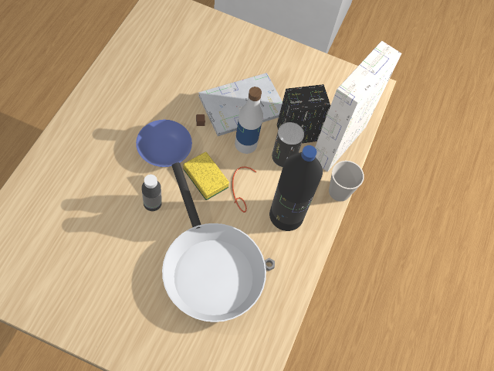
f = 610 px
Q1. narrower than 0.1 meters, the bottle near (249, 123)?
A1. yes

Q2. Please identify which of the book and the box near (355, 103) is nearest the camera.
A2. the box

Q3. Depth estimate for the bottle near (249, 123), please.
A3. about 1.49 meters

